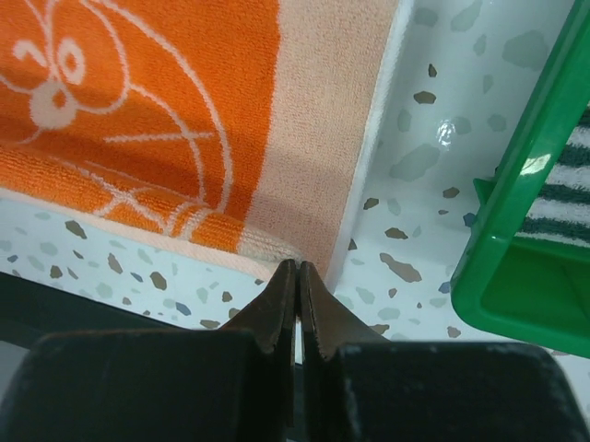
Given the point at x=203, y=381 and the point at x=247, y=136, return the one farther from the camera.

the point at x=247, y=136

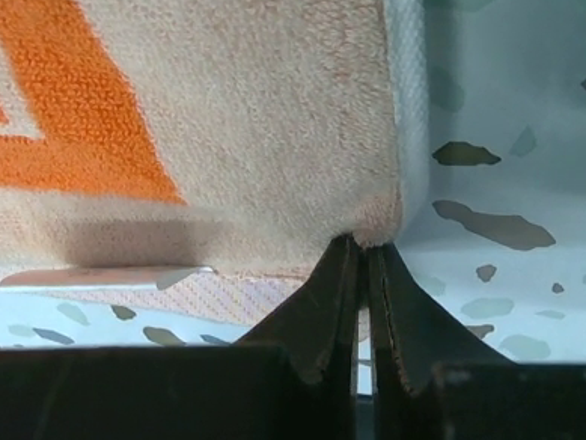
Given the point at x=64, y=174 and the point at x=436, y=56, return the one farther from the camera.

the point at x=64, y=174

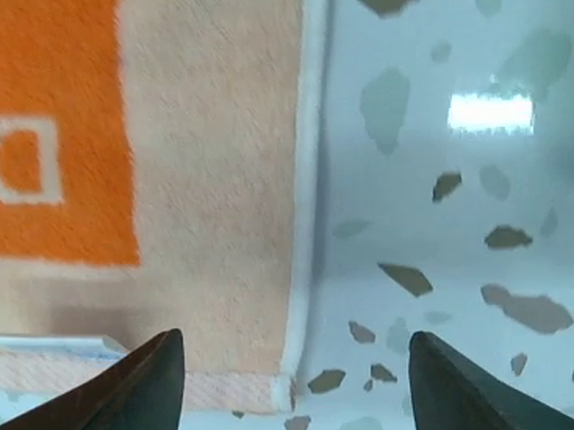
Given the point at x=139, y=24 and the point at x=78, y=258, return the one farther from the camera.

the point at x=78, y=258

